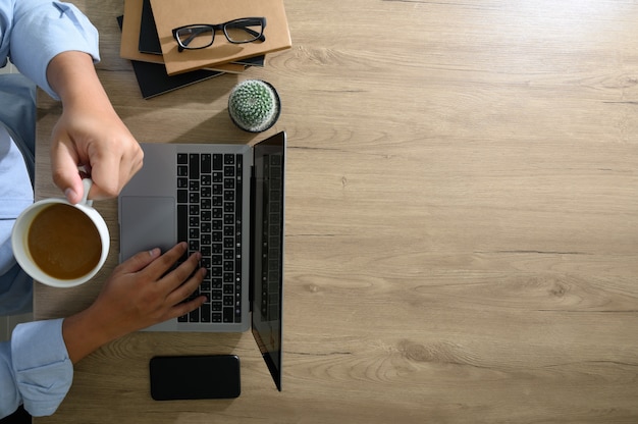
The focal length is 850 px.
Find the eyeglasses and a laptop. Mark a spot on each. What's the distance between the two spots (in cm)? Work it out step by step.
Eyeglasses: at (228, 29), depth ~ 123.9 cm
Laptop: at (218, 231), depth ~ 127.5 cm
Gap in the image plane ~ 29.8 cm
Depth gap = 127.5 - 123.9 = 3.6 cm
Straight-line distance = sqrt(gap in the image plane**2 + depth gap**2) = sqrt(29.8**2 + 3.6**2) = 30.0 cm
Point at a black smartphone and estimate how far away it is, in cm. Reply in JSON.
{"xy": [195, 377], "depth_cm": 130.4}
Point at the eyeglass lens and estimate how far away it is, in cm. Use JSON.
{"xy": [196, 37], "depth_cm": 123.4}
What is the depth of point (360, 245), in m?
1.308
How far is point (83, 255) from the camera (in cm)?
111.7
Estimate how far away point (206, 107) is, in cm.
128.7
